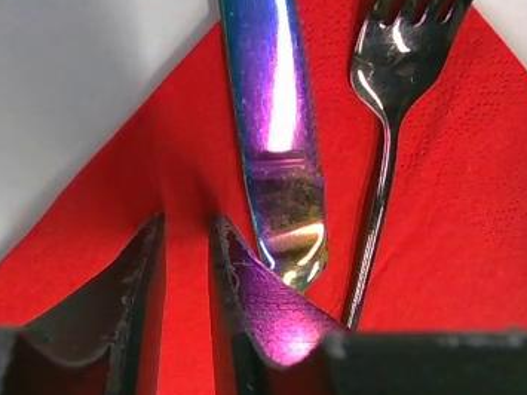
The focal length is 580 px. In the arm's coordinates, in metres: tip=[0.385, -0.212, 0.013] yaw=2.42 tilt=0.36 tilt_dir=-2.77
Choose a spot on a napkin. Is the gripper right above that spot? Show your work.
Napkin: pixel (509, 230)
Spot straight below the gripper: (181, 220)
Error right in the image ~ 0.102 m
Error up in the image ~ -0.019 m
Image right, in the arm's axes = (cos(yaw), sin(yaw)) = (cos(2.42), sin(2.42)) = (-0.751, 0.661)
Image up, in the arm's axes = (-sin(yaw), cos(yaw)) = (-0.661, -0.751)
Move = error right * image right + error up * image up = 0.102 * (-0.751, 0.661) + (-0.019) * (-0.661, -0.751) = (-0.064, 0.082) m
Target = tip + move = (0.385, -0.212) + (-0.064, 0.082) = (0.321, -0.130) m
Length of the move = sqrt((-0.064)**2 + 0.082**2) = 0.104 m
Lined up (within 0.02 m)? 0.104 >= 0.02, so no
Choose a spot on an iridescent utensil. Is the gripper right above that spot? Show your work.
Iridescent utensil: pixel (272, 104)
Spot straight below the gripper: (181, 220)
Error right in the image ~ 0.021 m
Error up in the image ~ 0.036 m
Image right, in the arm's axes = (cos(yaw), sin(yaw)) = (cos(2.42), sin(2.42)) = (-0.751, 0.661)
Image up, in the arm's axes = (-sin(yaw), cos(yaw)) = (-0.661, -0.751)
Move = error right * image right + error up * image up = 0.021 * (-0.751, 0.661) + 0.036 * (-0.661, -0.751) = (-0.040, -0.013) m
Target = tip + move = (0.385, -0.212) + (-0.040, -0.013) = (0.345, -0.225) m
Length of the move = sqrt((-0.040)**2 + (-0.013)**2) = 0.042 m
Lined up (within 0.02 m)? 0.042 >= 0.02, so no
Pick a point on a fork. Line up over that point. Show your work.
Fork: pixel (411, 25)
Spot straight below the gripper: (181, 220)
Error right in the image ~ 0.052 m
Error up in the image ~ 0.051 m
Image right, in the arm's axes = (cos(yaw), sin(yaw)) = (cos(2.42), sin(2.42)) = (-0.751, 0.661)
Image up, in the arm's axes = (-sin(yaw), cos(yaw)) = (-0.661, -0.751)
Move = error right * image right + error up * image up = 0.052 * (-0.751, 0.661) + 0.051 * (-0.661, -0.751) = (-0.073, -0.004) m
Target = tip + move = (0.385, -0.212) + (-0.073, -0.004) = (0.312, -0.216) m
Length of the move = sqrt((-0.073)**2 + (-0.004)**2) = 0.073 m
Lined up already (within 0.02 m)? 0.073 >= 0.02, so no
